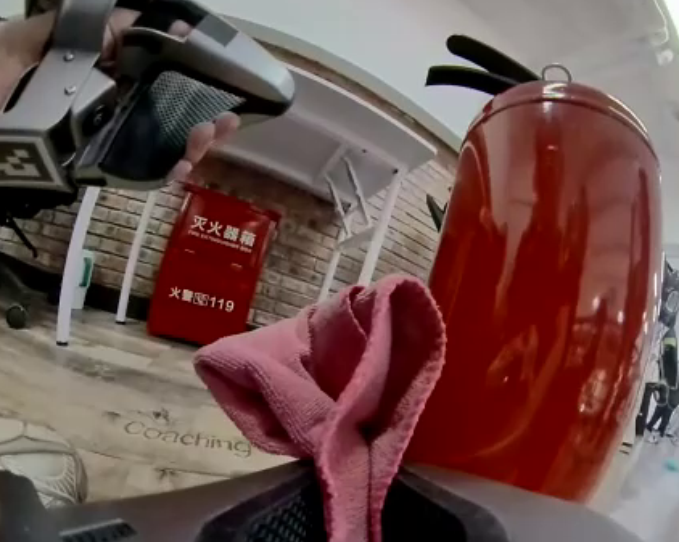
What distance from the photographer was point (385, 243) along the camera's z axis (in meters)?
1.240

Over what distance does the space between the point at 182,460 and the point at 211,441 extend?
2.66 inches

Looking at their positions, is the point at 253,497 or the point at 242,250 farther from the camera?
the point at 242,250

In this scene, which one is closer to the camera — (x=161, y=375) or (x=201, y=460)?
(x=201, y=460)

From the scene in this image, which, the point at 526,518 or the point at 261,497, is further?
the point at 261,497

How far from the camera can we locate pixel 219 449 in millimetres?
287

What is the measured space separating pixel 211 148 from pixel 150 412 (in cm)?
92.4

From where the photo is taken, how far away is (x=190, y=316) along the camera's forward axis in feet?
2.480

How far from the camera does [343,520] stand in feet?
0.195

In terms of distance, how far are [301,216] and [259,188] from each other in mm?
213

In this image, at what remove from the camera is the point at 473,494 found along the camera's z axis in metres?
0.047

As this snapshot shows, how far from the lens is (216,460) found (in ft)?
0.852

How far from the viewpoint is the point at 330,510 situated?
0.061 metres

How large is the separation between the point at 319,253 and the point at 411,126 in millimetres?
917

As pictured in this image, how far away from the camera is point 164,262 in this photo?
2.437ft

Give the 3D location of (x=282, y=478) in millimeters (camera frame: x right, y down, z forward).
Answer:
(-22, 70, 64)

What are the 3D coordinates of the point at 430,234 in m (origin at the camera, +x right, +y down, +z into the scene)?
(0.499, -0.220, 1.331)

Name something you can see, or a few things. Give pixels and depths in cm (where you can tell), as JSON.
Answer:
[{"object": "cloth", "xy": [333, 364]}, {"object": "extinguisher", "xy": [552, 282]}, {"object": "red fire-equipment box", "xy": [222, 269], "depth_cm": 80.7}]
